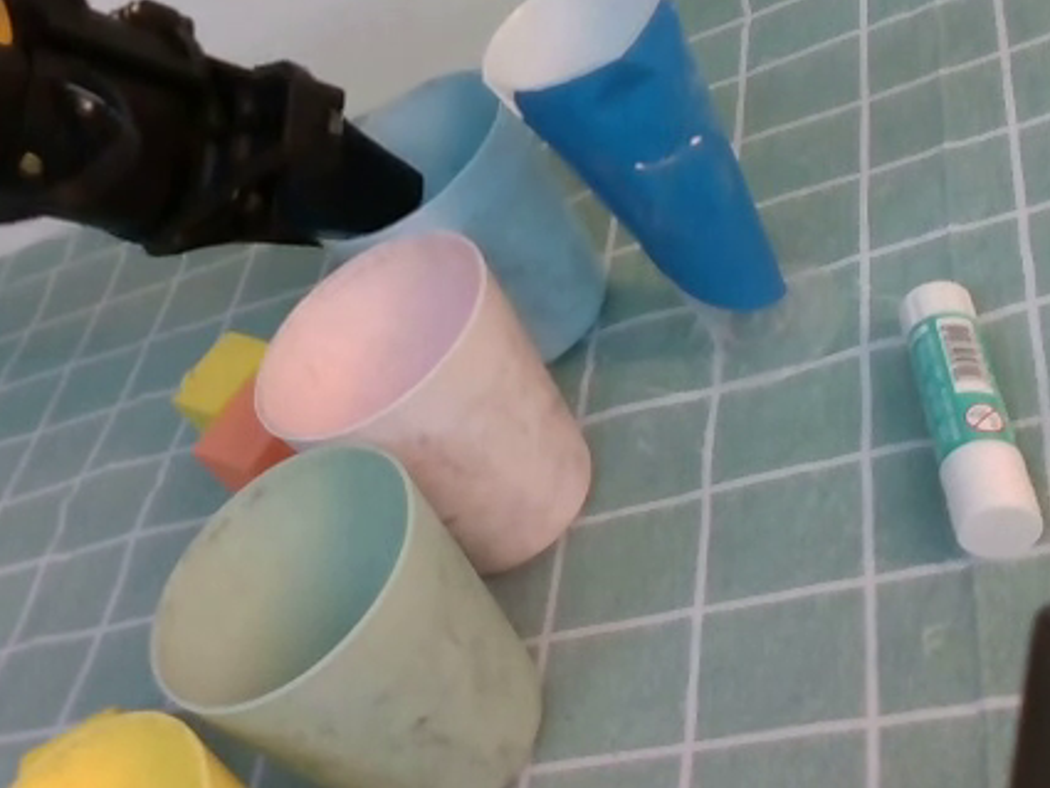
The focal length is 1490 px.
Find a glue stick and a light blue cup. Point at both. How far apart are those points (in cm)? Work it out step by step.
Glue stick: at (994, 507), depth ≈ 36.1 cm
Light blue cup: at (495, 193), depth ≈ 45.7 cm
Difference in the image plane ≈ 14.7 cm
Depth difference = 45.7 − 36.1 = 9.6 cm
Straight-line distance = √(difference in the image plane² + depth difference²) = √(14.7² + 9.6²) = 17.6 cm
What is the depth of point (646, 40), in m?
0.379
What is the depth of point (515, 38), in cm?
41.5
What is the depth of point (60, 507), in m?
0.608
